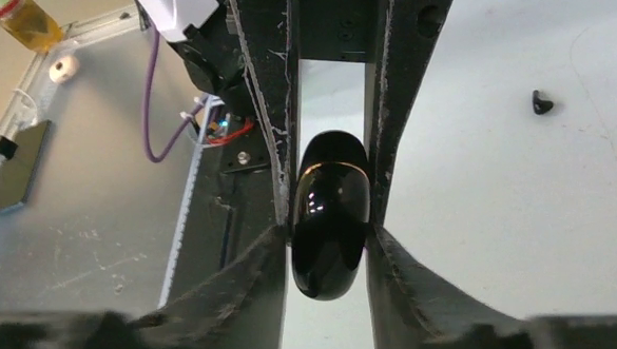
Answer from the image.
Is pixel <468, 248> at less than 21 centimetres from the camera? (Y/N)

N

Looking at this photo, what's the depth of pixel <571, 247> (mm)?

It's about 351 millimetres away.

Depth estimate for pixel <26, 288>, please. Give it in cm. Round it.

About 57 centimetres.

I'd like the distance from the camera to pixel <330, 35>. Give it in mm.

The depth is 174 millimetres.

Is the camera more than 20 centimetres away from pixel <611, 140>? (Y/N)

Y

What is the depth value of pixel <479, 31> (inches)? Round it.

Around 20 inches.

